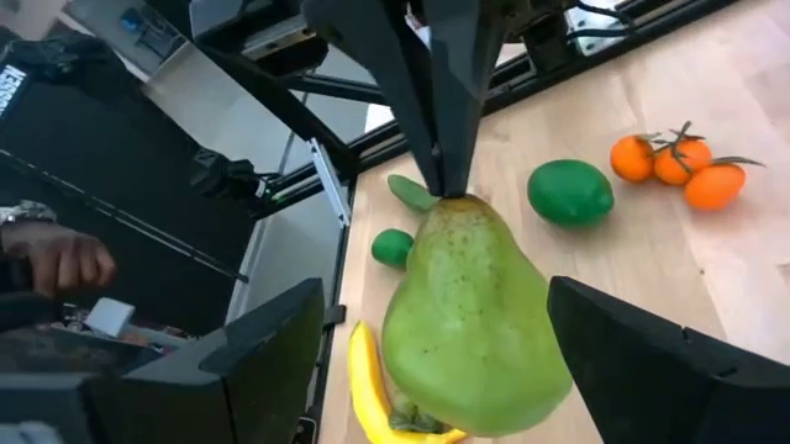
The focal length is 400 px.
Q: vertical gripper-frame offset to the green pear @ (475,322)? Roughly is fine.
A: down 2 centimeters
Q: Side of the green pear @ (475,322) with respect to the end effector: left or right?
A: right
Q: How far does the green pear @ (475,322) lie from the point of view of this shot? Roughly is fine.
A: 13 centimeters
